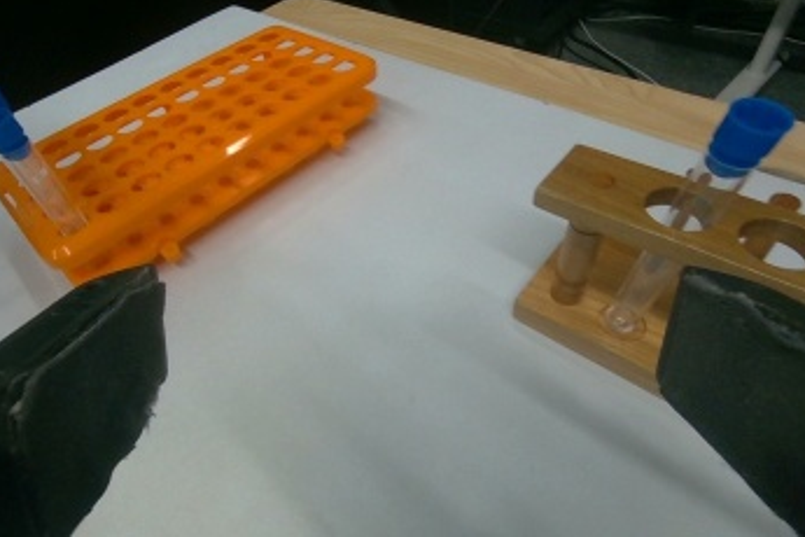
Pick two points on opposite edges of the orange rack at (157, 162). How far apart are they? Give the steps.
True size: about 23.6 cm
Edges: (29, 240), (374, 67)
Apparent size = sqrt((374 - 29)^2 + (240 - 67)^2) = 386 px
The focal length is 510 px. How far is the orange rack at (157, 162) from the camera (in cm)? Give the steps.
Depth = focal length * true size / apparent size = 510 * 23.6 / 386 = 31.2 cm
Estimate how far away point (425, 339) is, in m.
0.252
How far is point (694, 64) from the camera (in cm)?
150.6
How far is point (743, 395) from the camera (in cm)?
6.7
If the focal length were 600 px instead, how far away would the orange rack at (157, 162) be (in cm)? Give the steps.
Depth = focal length * true size / apparent size = 600 * 23.6 / 386 = 36.7 cm
